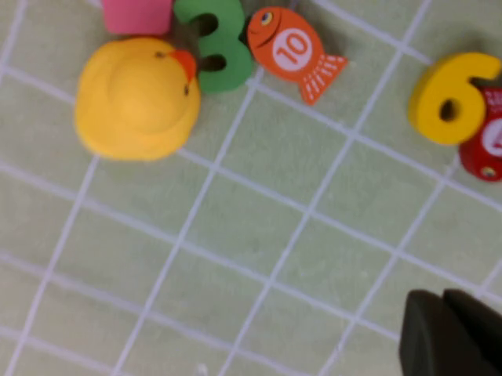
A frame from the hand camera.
1. Tell me if the orange fish at pixel <285, 43> is wider than 1 centimetre.
yes
2. What is the true 3D distance from the orange fish at pixel <285, 43> to the yellow duck at pixel <138, 105>? Measure in cm.
6 centimetres
3. What would you say the width of the yellow duck at pixel <138, 105> is? Measure in cm.
I'd put it at 5 centimetres.
4. How long is the orange fish at pixel <285, 43>, as best you can tell? Measure in cm.
Approximately 4 centimetres.
5. camera to the yellow duck at pixel <138, 105> distance pls
Measure in cm.
Looks like 18 centimetres.
